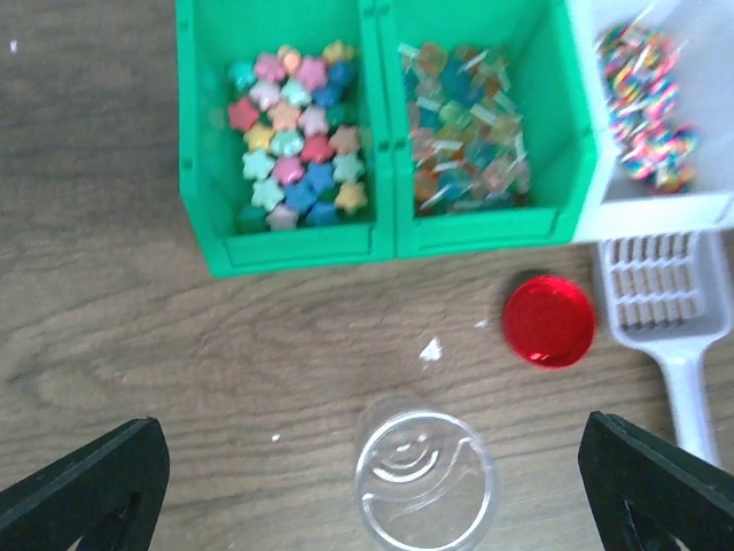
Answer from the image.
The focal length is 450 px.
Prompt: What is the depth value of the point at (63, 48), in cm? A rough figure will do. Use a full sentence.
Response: The point at (63, 48) appears at a camera distance of 35 cm.

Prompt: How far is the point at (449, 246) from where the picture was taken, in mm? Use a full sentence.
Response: The point at (449, 246) is at a depth of 296 mm.

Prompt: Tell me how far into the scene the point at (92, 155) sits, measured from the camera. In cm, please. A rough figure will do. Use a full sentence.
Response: The point at (92, 155) appears at a camera distance of 33 cm.

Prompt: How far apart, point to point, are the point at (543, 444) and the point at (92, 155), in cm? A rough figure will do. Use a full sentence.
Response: Measured point to point, the point at (543, 444) and the point at (92, 155) are 39 cm apart.

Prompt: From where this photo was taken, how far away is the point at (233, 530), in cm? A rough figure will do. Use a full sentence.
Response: The camera sees the point at (233, 530) at a depth of 30 cm.

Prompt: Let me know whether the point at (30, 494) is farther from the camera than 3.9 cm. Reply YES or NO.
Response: YES

